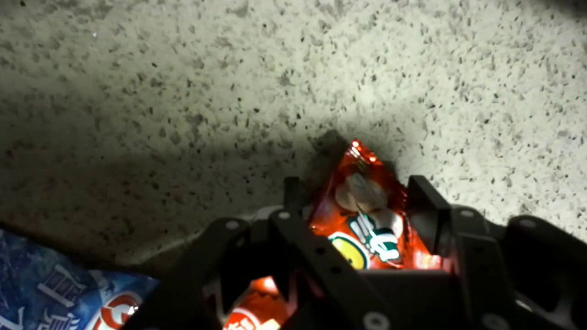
camera to the orange-red packet near x=367, y=220 distance pls
Measure in meters. 0.162m
is the camera less than 0.084m away from pixel x=313, y=218 no
distance camera pixel x=569, y=160
Measure in meters. 0.191m
Now find how far the orange-red packet near x=367, y=220 is from pixel x=569, y=160. Measure in meters. 0.128m
Say how far pixel x=388, y=115 is from the blue packet near x=69, y=284. Measure in meters. 0.173m
Camera-to-blue packet near x=69, y=284 range? Measure in meters. 0.153m
What's the z-distance of pixel x=486, y=93 from the camera? Measure in meters. 0.182m
Taking 0.11m as the threshold, is pixel x=382, y=97 beyond it from the camera? yes
